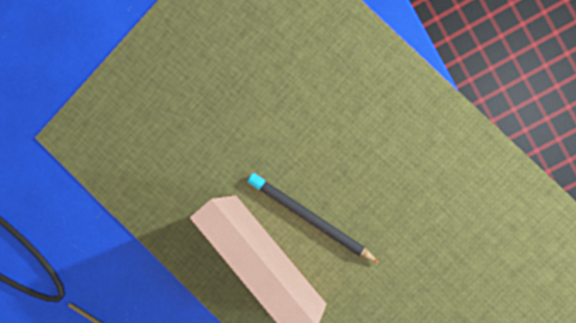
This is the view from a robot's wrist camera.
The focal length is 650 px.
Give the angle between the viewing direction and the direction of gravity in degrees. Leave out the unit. 8
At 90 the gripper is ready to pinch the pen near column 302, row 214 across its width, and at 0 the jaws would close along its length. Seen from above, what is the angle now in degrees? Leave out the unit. 31
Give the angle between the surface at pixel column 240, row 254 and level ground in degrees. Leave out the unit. 0
